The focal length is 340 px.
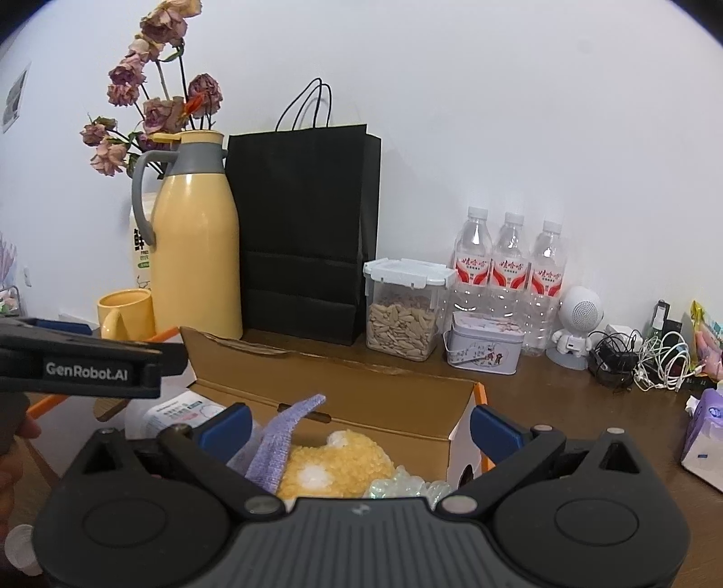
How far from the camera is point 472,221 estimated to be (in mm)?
496

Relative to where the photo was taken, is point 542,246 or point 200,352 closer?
point 200,352

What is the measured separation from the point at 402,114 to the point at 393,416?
0.48 metres

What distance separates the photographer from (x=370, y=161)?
44.0cm

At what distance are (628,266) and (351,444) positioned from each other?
22.75 inches

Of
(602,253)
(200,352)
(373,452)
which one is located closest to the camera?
(373,452)

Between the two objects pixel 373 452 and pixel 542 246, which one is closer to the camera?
pixel 373 452

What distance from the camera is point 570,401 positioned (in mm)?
384

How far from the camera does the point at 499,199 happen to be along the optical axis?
494 millimetres

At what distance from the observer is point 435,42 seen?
419 mm

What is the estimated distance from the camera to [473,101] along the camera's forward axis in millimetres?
446

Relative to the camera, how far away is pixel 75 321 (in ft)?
2.89

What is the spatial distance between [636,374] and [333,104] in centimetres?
71.3

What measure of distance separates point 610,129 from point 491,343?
1.483 feet

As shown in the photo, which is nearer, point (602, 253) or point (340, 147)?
point (340, 147)

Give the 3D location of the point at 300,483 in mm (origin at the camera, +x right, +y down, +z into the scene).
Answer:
(-36, 92, 178)

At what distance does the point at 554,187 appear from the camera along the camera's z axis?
461 millimetres

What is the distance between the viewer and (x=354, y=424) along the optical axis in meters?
0.32

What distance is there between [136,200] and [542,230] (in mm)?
604

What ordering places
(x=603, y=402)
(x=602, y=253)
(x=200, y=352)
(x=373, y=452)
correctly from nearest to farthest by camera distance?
(x=373, y=452) < (x=200, y=352) < (x=603, y=402) < (x=602, y=253)

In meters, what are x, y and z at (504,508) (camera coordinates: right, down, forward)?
(0.027, 0.034, 0.052)

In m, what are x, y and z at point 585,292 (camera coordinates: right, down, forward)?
(0.363, -0.055, 0.459)

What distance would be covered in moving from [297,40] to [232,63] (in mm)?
152
